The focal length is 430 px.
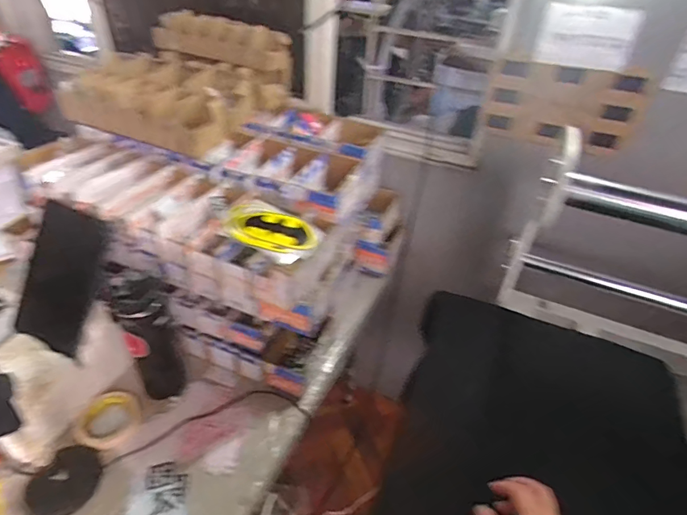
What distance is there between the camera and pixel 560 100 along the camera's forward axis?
839 millimetres

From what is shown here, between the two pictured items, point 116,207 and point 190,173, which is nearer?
point 116,207

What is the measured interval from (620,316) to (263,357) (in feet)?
2.527

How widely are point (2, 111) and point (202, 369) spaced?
3.940 feet

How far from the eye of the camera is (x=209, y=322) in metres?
0.795

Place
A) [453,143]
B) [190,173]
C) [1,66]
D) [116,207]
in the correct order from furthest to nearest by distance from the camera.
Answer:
[1,66], [453,143], [190,173], [116,207]

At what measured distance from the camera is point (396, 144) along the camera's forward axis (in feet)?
3.472

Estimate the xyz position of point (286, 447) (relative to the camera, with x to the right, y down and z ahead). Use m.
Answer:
(-0.100, 0.333, 0.754)

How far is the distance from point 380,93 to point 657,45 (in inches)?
24.91

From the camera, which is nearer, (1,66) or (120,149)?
(120,149)

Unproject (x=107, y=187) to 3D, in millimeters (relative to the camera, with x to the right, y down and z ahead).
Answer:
(-433, -129, 785)

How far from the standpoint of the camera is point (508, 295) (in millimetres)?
1062

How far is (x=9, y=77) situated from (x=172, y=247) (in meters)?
1.174

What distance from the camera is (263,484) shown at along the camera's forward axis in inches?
27.70

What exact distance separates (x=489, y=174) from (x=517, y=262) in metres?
0.259

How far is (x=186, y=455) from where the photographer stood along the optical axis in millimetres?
729

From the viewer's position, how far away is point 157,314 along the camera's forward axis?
27.28 inches

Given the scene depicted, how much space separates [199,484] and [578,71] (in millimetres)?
981

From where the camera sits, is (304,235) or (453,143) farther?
(453,143)

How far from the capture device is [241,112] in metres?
0.996

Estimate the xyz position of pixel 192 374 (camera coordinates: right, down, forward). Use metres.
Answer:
(-0.305, 0.236, 0.866)

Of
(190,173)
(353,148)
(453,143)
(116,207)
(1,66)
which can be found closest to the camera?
(116,207)

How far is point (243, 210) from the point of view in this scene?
0.724m
